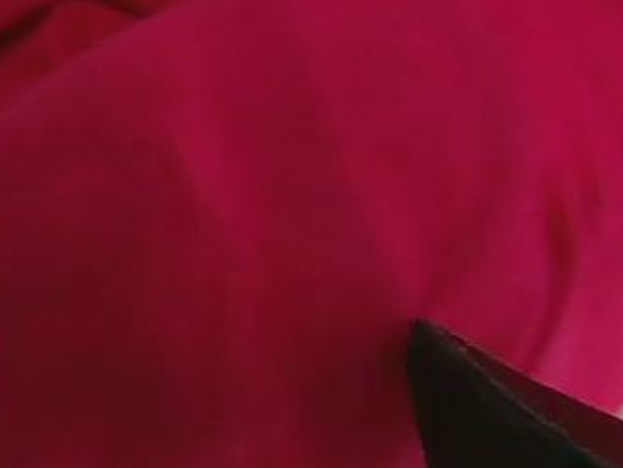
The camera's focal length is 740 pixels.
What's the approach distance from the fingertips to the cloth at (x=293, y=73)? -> 41 millimeters
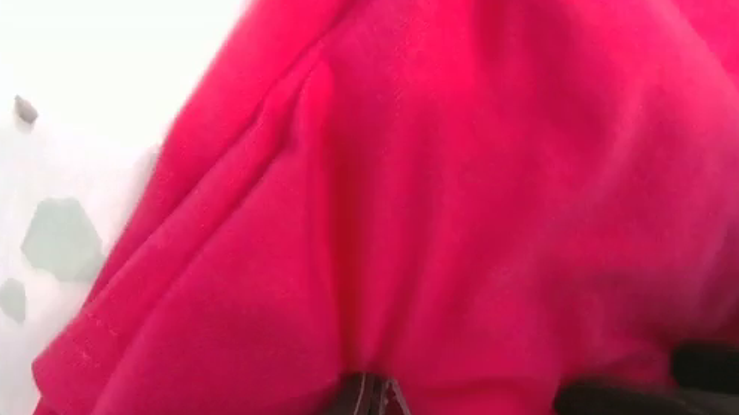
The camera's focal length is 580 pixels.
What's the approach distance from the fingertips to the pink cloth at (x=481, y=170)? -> 33 millimeters
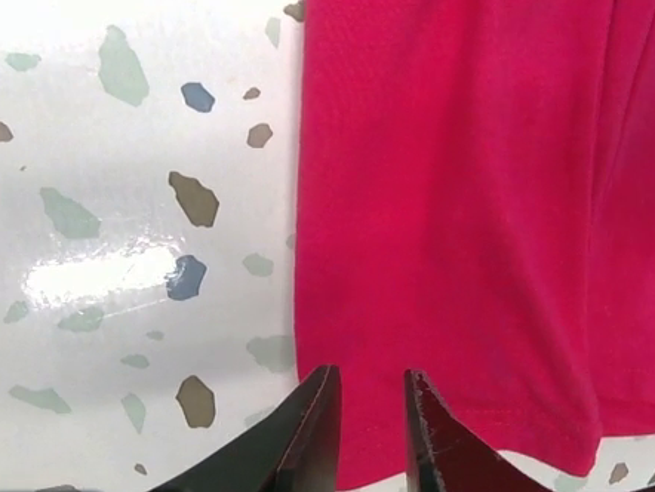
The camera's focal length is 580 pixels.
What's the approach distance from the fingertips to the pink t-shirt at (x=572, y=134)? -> 85 millimeters
